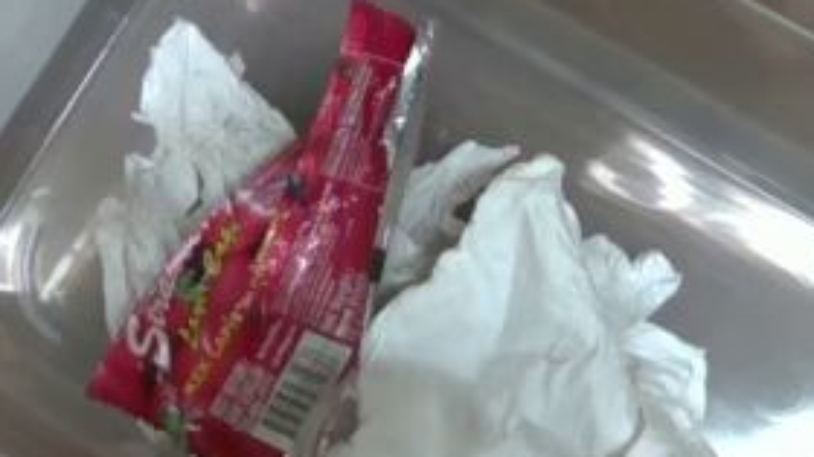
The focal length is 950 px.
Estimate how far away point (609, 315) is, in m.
0.27
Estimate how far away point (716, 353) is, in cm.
29.4
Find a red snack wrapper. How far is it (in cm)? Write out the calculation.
Pixel: (236, 347)
Edge pixels: (186, 440), (406, 69)
Apparent size = √((406 − 186)² + (440 − 69)²) = 431 px
True size ≈ 11.8 cm
Distance = focal length × true size ÷ apparent size = 950 × 11.8 ÷ 431 = 26.0 cm
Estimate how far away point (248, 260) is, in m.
0.27
